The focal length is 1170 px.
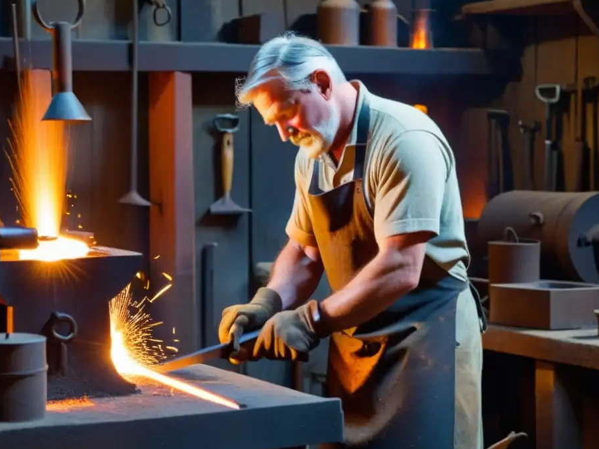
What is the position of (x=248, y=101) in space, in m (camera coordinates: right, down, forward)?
(-0.14, -0.33, 3.10)

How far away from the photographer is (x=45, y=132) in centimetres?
442

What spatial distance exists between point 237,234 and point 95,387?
224cm

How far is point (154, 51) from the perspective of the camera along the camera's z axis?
15.1 ft

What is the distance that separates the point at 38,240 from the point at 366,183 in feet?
2.79

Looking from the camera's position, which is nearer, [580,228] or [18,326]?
[18,326]

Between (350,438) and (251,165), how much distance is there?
2.14m

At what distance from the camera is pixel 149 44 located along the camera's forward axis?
181 inches

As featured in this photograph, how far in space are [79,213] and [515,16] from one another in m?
2.17

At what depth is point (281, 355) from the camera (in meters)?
2.93

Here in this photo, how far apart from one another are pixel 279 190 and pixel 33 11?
6.68 feet

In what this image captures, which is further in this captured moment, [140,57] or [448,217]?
[140,57]

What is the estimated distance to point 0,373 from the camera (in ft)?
8.26

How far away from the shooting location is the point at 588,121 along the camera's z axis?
4.87 metres

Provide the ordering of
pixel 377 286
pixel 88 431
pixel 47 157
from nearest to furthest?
pixel 88 431 → pixel 377 286 → pixel 47 157

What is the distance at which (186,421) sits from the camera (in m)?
2.57

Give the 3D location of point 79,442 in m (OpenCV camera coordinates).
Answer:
(-0.46, 0.46, 2.47)

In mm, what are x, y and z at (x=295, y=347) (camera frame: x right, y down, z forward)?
(-11, 302, 2883)

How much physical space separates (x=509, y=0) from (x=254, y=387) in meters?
2.64

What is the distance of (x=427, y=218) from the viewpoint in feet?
9.46

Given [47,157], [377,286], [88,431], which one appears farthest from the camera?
[47,157]

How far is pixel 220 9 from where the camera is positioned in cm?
491
